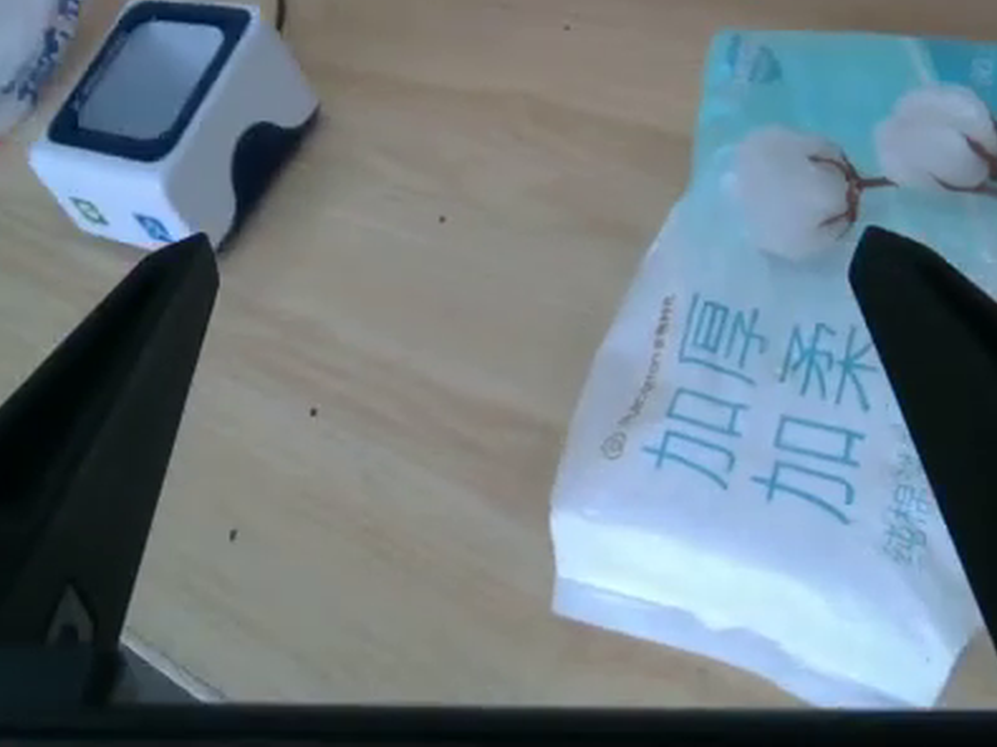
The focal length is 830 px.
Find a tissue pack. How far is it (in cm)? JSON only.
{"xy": [761, 445], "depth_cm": 22.0}
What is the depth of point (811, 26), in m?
0.359
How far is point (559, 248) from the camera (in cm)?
33.7
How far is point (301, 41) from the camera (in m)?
0.459
